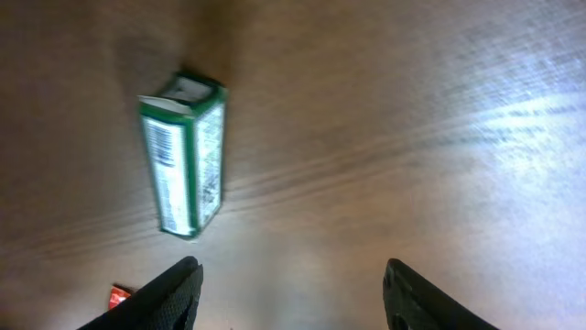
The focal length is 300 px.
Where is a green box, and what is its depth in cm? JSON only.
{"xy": [181, 113], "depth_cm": 12.8}
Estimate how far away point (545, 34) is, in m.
0.120
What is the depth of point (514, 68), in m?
0.129
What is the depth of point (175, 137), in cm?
13.2
